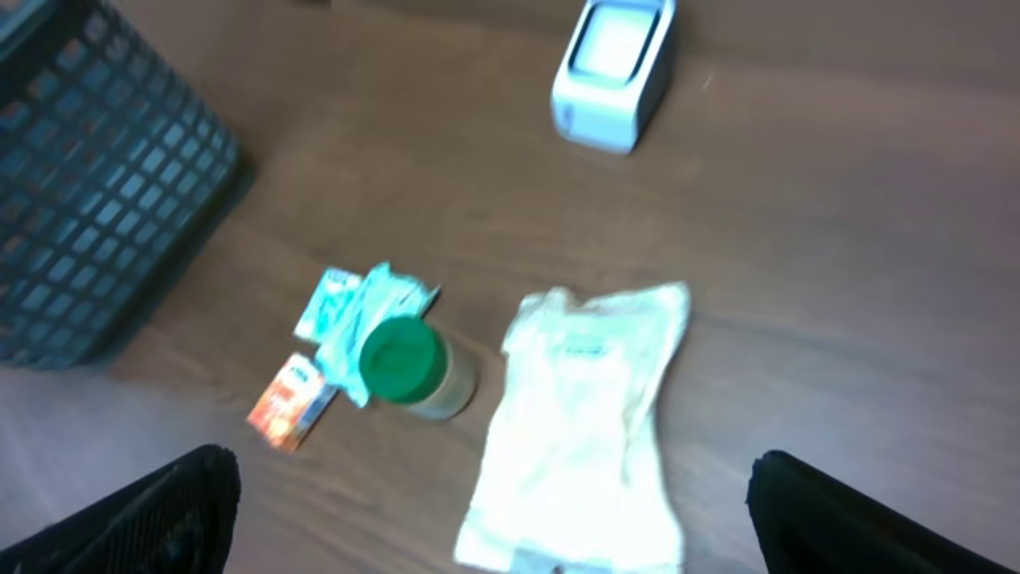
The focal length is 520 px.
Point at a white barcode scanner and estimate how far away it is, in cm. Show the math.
Position in the image: (614, 74)
Opposite edges: (566, 51), (666, 85)
Size in the image = √((666 − 566)² + (85 − 51)²) = 106 px
Real size ≈ 10.0 cm
Depth = focal length × real size ÷ size in the image = 520 × 10.0 ÷ 106 = 49.1 cm
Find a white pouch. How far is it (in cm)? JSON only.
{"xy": [568, 512], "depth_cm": 36.3}
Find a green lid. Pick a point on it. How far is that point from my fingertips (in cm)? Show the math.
Where the fingertips would meet: pixel (504, 474), depth ≈ 9.5 cm
Green lid: pixel (402, 364), depth ≈ 38.8 cm
Forward = object depth − fingertip depth = 38.8 − 9.5 = 29.3 cm
Right of the fingertips ≈ -7.7 cm
Down from the fingertips ≈ 2.5 cm
Straight-line distance = √(forward² + right² + down²) = √(29.3² + (-7.7)² + 2.5²) = 30.4 cm
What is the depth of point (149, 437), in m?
0.555
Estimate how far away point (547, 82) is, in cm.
58.4
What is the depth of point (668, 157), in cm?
48.8
